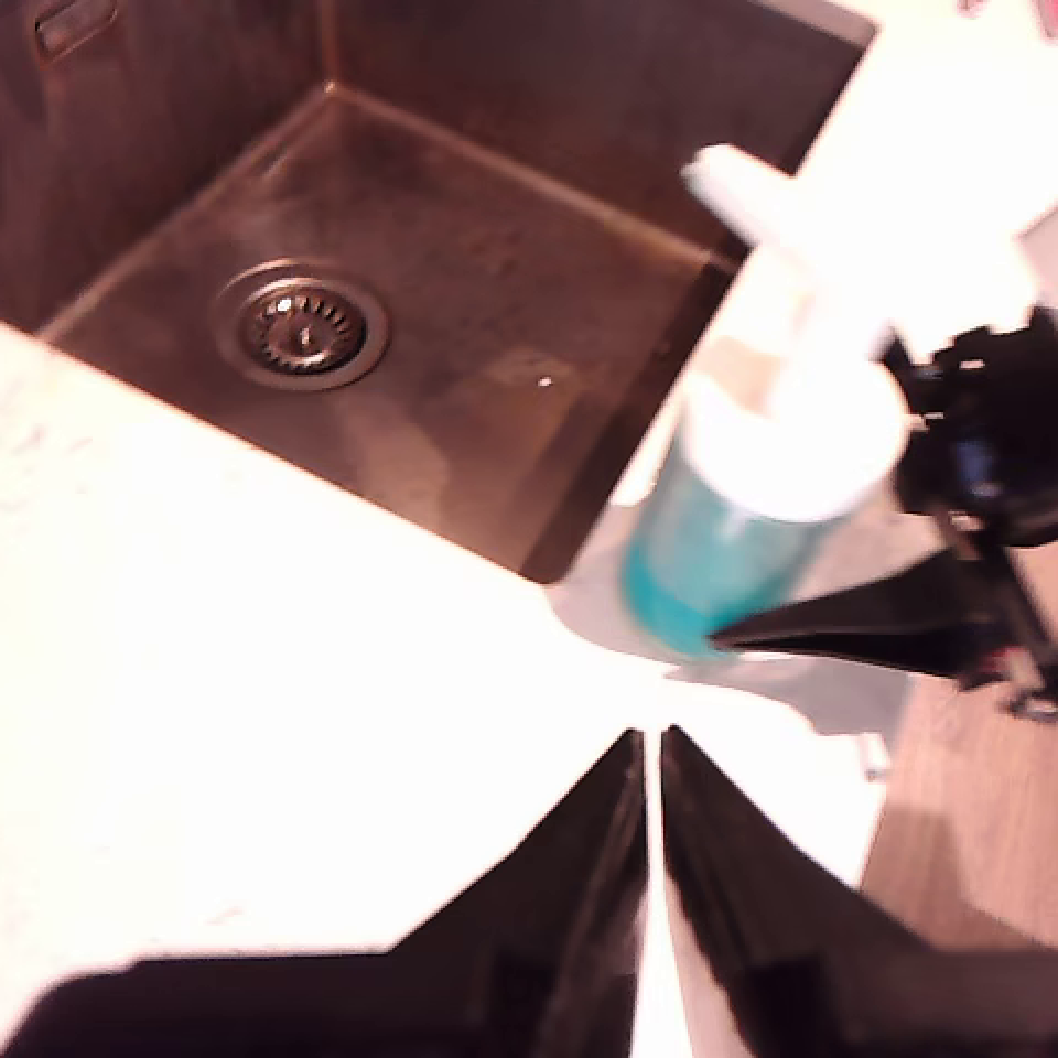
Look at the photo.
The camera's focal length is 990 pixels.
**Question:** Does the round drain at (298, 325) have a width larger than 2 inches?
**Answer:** yes

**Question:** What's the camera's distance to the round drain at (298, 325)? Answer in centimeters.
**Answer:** 63.6

